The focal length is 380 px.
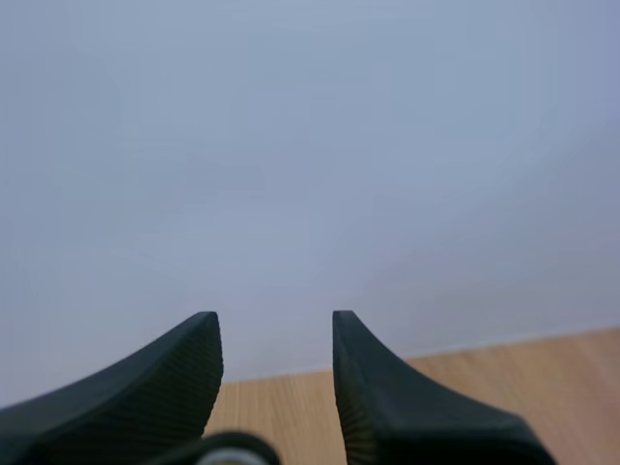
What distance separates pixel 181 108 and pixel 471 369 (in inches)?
16.17

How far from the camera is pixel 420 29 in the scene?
0.722 feet

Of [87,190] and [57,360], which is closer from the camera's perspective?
[87,190]

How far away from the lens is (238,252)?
0.307 m

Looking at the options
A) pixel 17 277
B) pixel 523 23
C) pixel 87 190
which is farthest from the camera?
pixel 17 277

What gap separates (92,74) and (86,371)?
308mm

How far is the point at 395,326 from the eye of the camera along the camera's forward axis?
39.4cm

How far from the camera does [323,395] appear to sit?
0.418 meters

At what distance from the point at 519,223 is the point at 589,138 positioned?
8.3cm

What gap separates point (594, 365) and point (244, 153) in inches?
18.33

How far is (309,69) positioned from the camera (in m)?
0.227

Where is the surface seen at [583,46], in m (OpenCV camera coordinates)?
(0.171, -0.119, 0.239)

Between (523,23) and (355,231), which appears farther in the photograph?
(355,231)

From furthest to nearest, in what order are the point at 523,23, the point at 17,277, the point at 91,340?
the point at 91,340
the point at 17,277
the point at 523,23

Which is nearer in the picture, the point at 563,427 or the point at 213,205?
the point at 213,205

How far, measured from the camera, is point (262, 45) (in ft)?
0.705

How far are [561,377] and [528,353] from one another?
0.040 meters

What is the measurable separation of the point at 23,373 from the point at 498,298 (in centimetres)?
48.5

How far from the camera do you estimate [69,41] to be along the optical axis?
7.95 inches

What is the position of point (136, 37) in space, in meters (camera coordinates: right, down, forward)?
(-0.099, -0.107, 0.204)

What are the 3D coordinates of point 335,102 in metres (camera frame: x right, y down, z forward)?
(0.012, -0.083, 0.241)

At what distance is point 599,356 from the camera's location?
0.446 m

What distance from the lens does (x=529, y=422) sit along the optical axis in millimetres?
386
